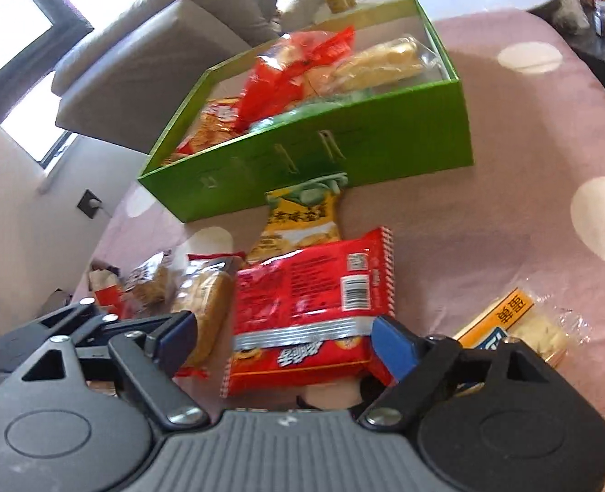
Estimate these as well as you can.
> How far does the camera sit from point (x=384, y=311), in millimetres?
Estimated at 153 mm.
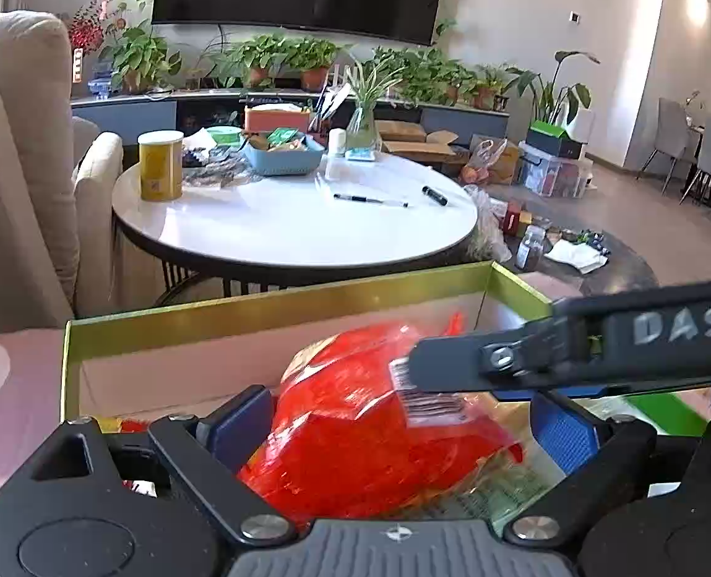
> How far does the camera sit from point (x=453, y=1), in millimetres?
Estimated at 2363 mm.
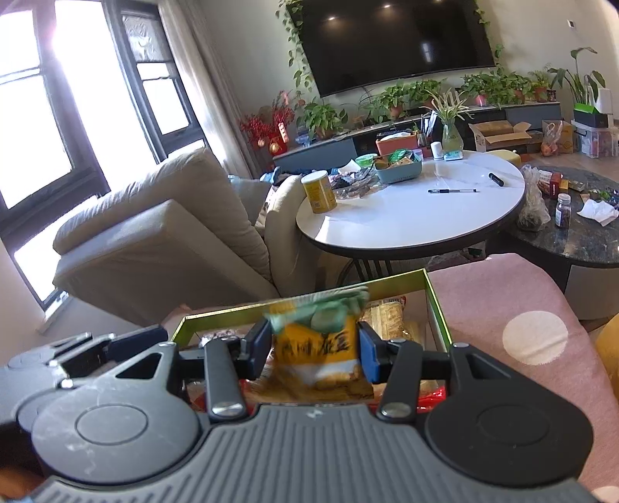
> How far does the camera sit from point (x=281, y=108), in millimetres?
Estimated at 2090 mm.
